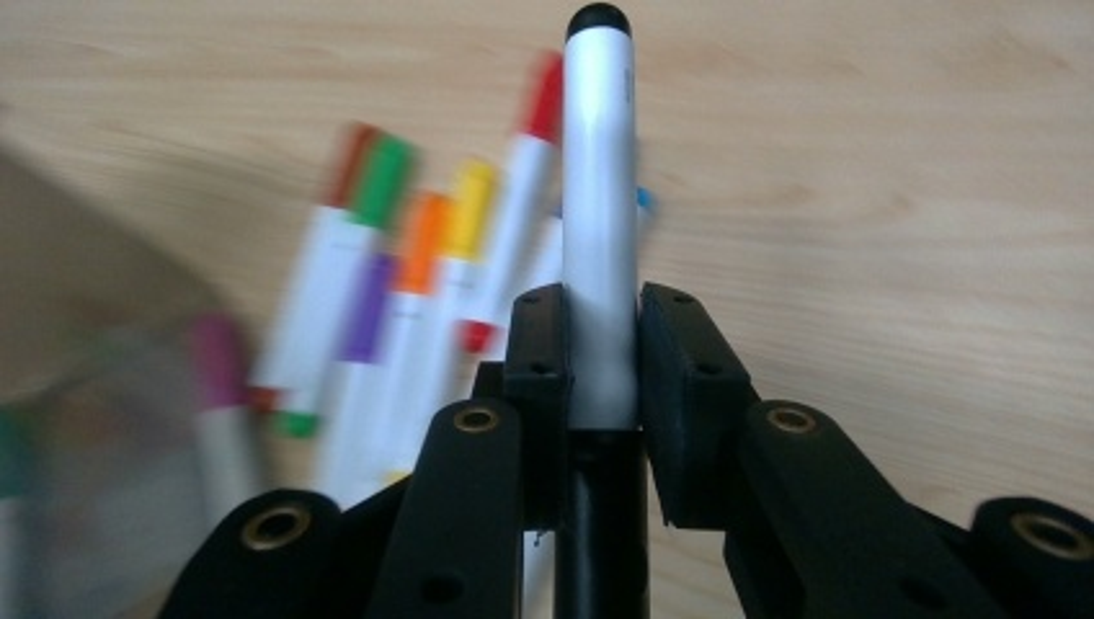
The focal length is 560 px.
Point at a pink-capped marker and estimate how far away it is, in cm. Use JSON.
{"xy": [233, 483], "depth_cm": 20.6}
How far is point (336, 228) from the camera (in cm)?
24.1
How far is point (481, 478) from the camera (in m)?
0.062
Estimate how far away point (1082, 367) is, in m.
0.166
